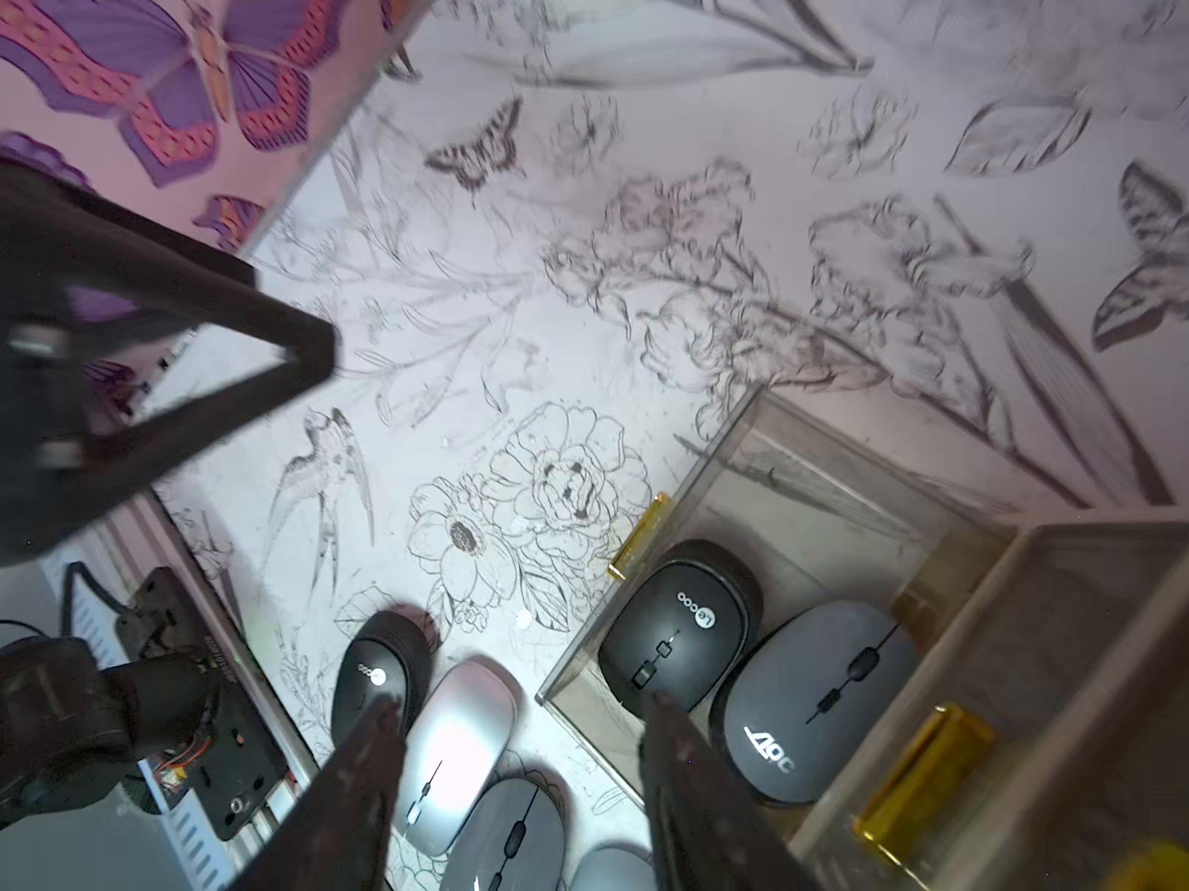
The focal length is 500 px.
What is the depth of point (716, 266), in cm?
32.5
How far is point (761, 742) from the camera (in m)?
0.236
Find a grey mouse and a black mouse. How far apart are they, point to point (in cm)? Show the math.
Grey mouse: at (505, 855), depth ≈ 28.5 cm
Black mouse: at (684, 629), depth ≈ 26.0 cm
Difference in the image plane ≈ 15.9 cm
Depth difference = 28.5 − 26.0 = 2.5 cm
Distance = √(difference in the image plane² + depth difference²) = √(15.9² + 2.5²) = 16.1 cm
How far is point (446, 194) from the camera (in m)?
0.401
